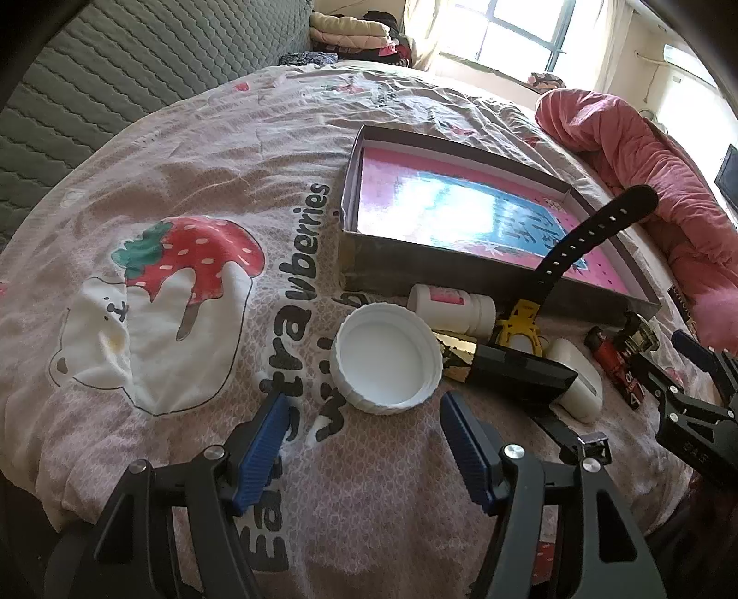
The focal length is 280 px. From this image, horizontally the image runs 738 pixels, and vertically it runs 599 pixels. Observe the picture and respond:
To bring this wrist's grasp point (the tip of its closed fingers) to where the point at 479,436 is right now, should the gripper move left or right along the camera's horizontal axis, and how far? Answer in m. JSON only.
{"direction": "right", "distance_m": 0.037}

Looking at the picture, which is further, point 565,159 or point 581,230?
point 565,159

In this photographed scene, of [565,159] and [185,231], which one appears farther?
[565,159]

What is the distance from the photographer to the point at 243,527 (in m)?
0.083

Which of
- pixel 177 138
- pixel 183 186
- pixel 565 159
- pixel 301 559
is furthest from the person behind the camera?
pixel 565 159

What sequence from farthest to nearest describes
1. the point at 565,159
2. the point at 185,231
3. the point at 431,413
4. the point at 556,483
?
the point at 565,159, the point at 185,231, the point at 431,413, the point at 556,483

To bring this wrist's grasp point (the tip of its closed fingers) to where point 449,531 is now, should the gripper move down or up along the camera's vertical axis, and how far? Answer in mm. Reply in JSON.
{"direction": "down", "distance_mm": 59}

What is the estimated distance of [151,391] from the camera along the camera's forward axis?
10.9 centimetres

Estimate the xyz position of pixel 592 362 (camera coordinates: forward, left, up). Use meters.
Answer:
(0.164, -0.172, -0.030)

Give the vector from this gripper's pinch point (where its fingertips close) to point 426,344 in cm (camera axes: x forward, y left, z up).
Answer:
(0.0, -2.8, 2.4)

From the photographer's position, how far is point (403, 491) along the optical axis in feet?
0.341

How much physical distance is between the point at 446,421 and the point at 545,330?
11.7cm

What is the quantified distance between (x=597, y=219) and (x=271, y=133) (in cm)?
34.2

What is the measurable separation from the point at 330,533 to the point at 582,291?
0.202 metres

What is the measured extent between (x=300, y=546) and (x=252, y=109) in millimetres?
526

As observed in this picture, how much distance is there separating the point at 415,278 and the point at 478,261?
36mm

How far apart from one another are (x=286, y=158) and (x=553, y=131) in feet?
3.398

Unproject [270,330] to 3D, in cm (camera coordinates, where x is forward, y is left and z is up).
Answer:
(12.4, 4.4, -0.3)

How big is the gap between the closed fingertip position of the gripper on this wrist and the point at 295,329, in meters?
0.046

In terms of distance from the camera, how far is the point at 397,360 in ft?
0.408

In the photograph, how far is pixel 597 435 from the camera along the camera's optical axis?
0.274 ft

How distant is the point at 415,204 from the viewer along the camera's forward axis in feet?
0.714

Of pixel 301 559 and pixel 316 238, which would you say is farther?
pixel 316 238

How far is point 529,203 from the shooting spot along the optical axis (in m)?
0.270

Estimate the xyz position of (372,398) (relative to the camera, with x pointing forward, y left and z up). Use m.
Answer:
(0.111, -0.002, -0.030)

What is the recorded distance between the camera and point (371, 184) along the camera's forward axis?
22.7cm

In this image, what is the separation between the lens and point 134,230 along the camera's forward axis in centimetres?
15.3
